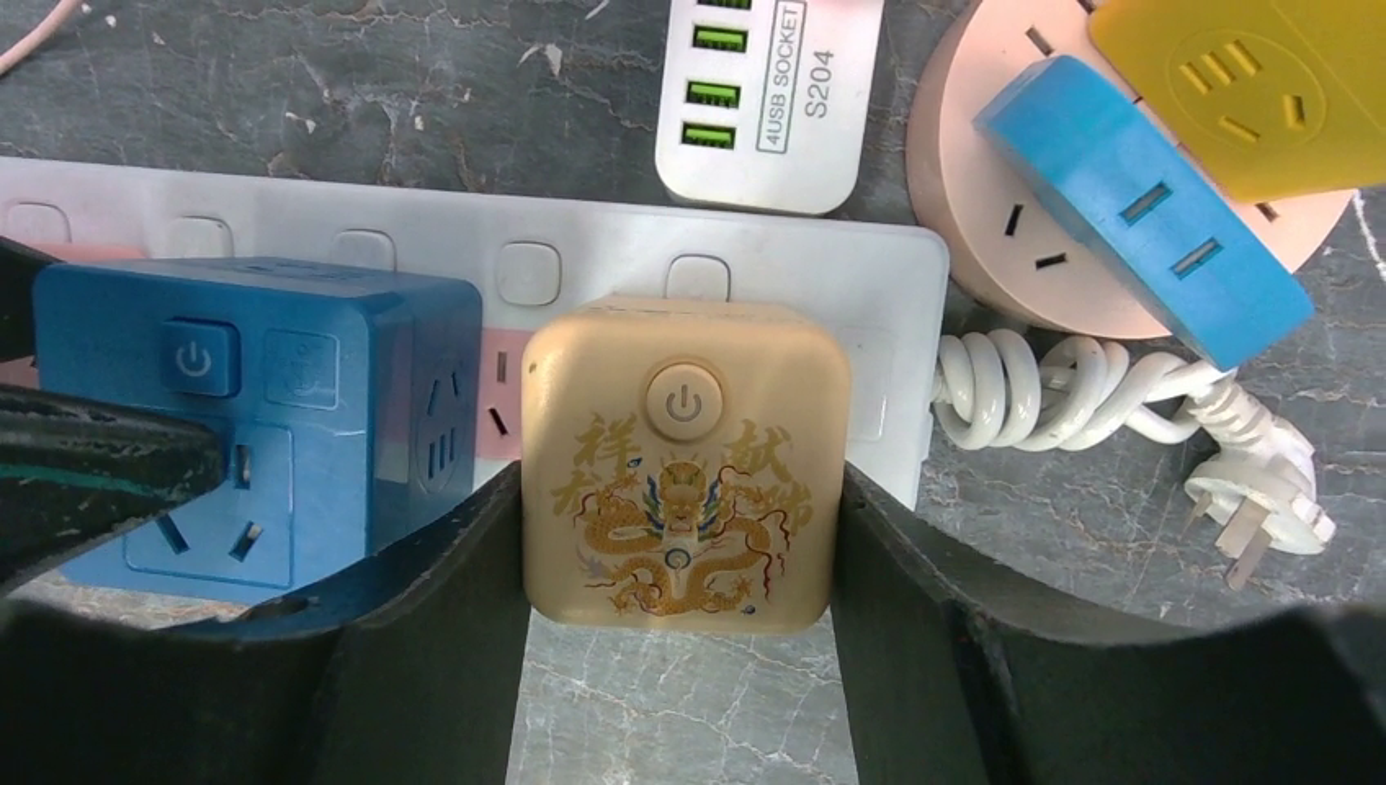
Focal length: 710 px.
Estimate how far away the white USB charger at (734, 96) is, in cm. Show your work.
Actual size ≈ 4.8 cm
Edges: (663, 89), (866, 110)
Apparent size = √((866 − 663)² + (110 − 89)²) = 204 px
Depth = focal length × actual size / apparent size = 710 × 4.8 / 204 = 16.7 cm
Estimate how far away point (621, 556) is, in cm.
12.3
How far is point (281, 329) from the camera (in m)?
0.118
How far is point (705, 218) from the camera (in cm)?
17.0
